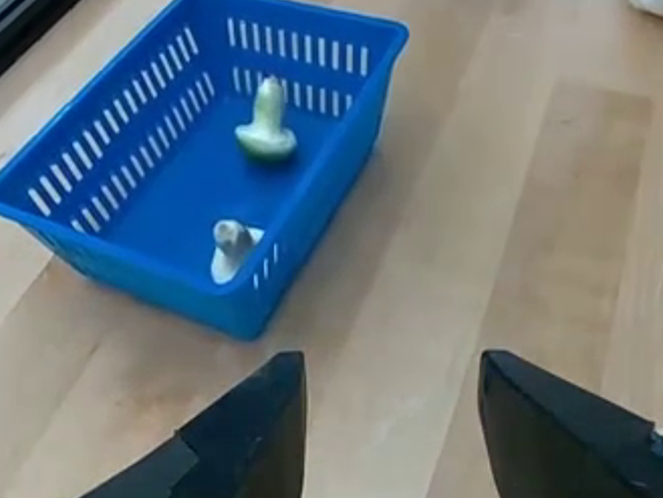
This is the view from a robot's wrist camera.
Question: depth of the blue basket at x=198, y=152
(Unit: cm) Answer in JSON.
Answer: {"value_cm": 32.3}

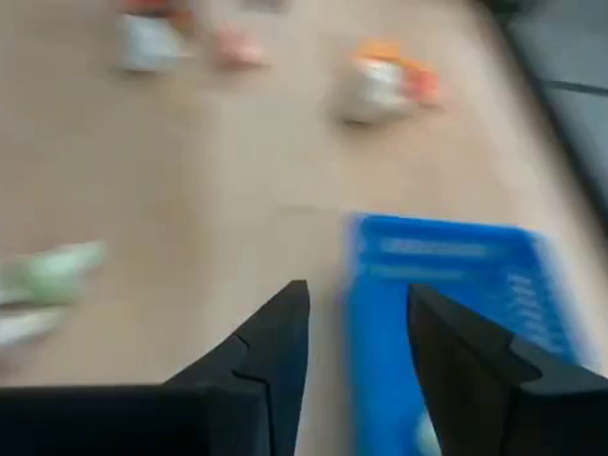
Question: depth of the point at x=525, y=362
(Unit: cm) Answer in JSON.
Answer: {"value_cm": 6.4}

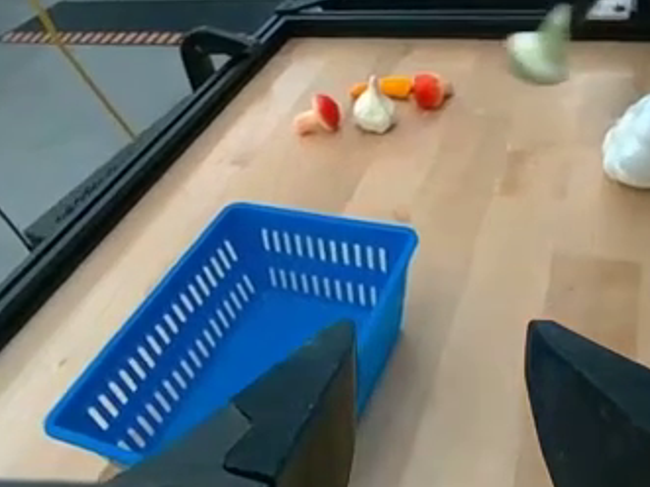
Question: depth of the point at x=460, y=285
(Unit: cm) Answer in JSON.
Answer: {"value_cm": 35.6}

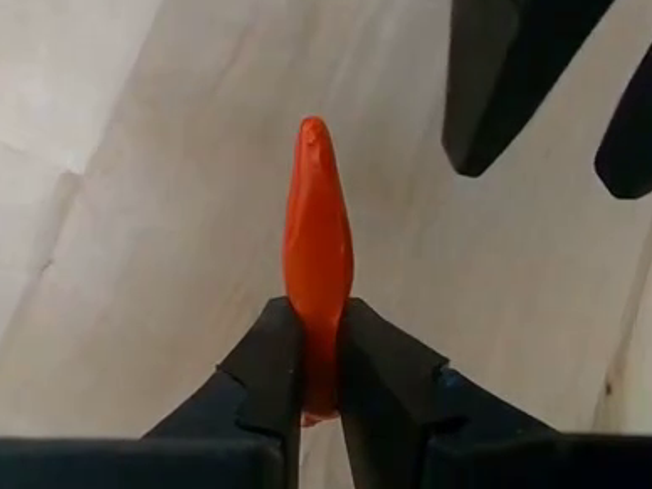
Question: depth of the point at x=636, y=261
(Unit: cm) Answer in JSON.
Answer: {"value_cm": 20.9}

